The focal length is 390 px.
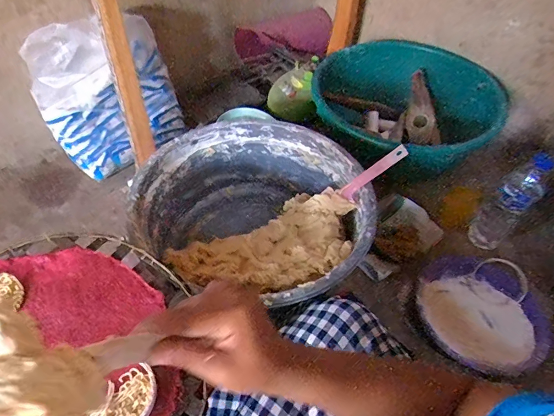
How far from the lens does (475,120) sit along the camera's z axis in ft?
3.21

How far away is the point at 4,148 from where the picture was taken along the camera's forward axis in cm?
86.7

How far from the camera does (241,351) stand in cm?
27.5

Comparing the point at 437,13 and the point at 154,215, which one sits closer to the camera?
the point at 154,215

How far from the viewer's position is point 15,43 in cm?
76.2

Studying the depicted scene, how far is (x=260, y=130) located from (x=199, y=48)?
404 millimetres

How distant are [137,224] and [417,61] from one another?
2.593 ft

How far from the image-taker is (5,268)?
0.51 metres

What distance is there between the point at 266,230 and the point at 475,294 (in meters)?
0.41

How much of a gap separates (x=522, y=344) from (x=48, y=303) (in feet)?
2.40

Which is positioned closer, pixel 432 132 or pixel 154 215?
pixel 154 215

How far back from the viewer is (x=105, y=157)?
2.894ft

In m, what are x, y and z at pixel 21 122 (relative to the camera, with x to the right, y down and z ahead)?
(-0.577, -0.193, 0.865)

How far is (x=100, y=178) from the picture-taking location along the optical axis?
0.90 m

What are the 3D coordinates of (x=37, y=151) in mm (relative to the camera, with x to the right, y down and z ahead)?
(-575, -135, 920)

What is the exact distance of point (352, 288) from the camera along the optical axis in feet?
2.39

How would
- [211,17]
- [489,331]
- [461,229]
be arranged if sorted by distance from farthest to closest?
[211,17]
[461,229]
[489,331]

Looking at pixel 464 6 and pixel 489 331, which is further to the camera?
pixel 464 6

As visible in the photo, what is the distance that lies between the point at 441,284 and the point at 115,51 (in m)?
0.73

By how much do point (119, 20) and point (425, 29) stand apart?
2.817 ft

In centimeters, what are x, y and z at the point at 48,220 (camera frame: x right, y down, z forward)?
(-50.1, 2.7, 84.1)

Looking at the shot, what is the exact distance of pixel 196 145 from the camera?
0.79 m

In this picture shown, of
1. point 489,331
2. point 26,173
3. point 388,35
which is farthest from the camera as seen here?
point 388,35
